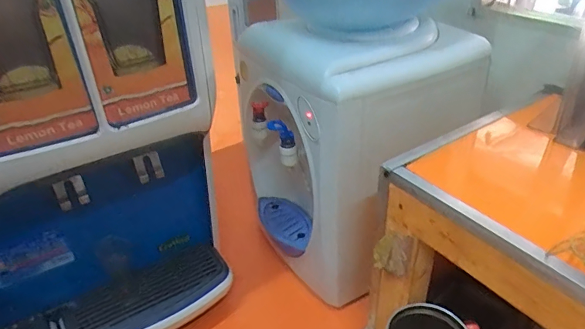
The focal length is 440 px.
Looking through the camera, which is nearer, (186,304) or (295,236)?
(186,304)

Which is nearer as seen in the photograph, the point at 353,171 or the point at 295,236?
the point at 353,171

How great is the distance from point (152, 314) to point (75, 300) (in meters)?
0.127

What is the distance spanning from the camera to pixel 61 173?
0.515 metres

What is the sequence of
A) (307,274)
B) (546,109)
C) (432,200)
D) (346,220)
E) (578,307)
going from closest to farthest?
1. (578,307)
2. (432,200)
3. (546,109)
4. (346,220)
5. (307,274)

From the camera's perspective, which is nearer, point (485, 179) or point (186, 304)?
point (485, 179)

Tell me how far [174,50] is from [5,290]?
43.4 cm

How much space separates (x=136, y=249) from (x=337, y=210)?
0.353 m

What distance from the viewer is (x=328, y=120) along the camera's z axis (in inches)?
22.45

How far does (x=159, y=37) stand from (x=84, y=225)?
0.329m

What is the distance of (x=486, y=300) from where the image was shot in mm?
610

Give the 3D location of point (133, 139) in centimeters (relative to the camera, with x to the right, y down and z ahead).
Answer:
(-19.4, -3.1, 53.3)

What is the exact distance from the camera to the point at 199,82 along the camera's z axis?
22.23 inches

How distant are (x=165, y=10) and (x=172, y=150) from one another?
256 mm

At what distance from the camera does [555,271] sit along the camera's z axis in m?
0.364

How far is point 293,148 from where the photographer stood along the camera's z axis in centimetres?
67.0

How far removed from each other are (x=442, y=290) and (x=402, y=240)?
16.1 centimetres

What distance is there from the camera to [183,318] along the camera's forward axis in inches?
27.37

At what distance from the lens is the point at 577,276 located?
0.354 meters

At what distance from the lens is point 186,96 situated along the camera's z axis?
56.2cm

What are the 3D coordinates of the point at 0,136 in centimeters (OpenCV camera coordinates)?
(-31.2, -3.0, 46.6)

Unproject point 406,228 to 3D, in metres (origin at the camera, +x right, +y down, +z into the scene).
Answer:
(0.130, 0.073, 0.496)

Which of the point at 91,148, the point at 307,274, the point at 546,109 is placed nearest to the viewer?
the point at 91,148
